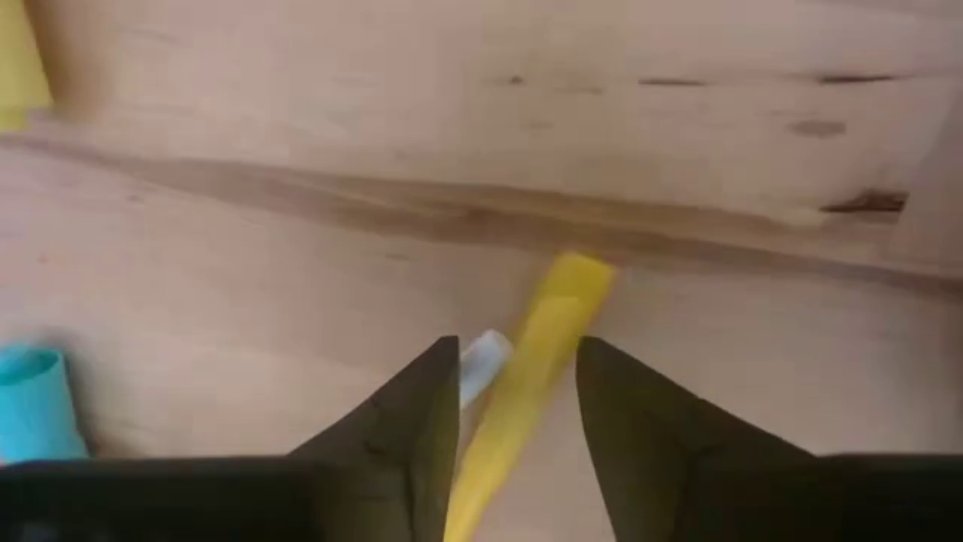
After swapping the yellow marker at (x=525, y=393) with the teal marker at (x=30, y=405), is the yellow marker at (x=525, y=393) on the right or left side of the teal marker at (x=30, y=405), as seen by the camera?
Left.
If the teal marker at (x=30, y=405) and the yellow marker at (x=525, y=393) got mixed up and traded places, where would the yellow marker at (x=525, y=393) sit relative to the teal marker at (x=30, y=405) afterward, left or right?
Left.
